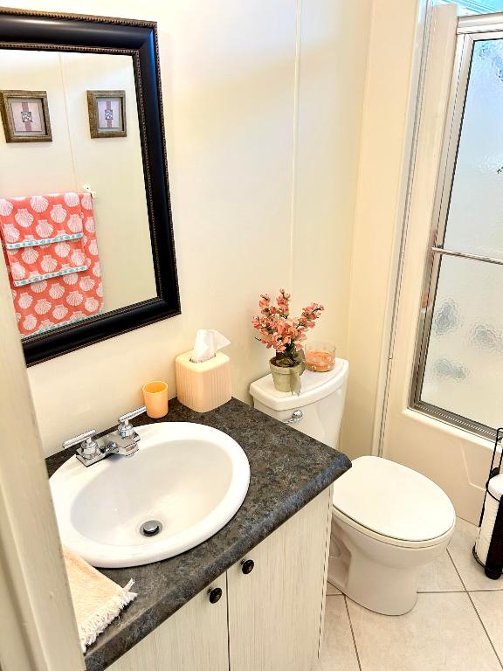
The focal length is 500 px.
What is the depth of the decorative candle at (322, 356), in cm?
189.3
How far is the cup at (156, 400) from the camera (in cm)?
143.2
